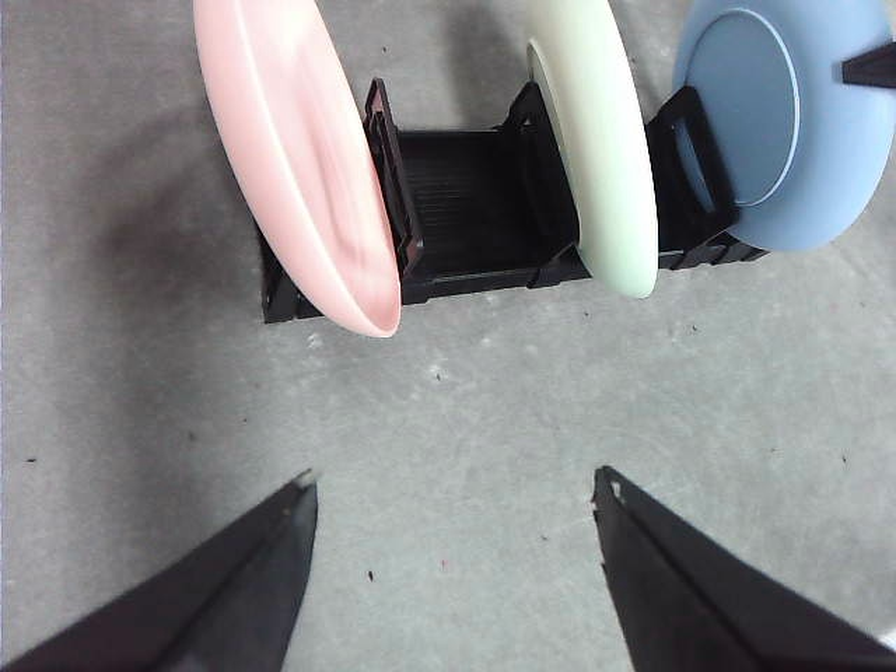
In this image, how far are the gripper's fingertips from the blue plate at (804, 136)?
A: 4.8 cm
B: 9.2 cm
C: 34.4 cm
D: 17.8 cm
C
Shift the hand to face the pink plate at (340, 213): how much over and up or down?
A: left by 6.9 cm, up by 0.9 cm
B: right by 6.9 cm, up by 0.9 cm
A
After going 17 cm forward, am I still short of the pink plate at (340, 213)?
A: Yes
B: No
A
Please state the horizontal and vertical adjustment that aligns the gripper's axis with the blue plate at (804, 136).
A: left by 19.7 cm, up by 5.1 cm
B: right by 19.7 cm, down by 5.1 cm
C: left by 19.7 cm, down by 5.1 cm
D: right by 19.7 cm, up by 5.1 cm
D
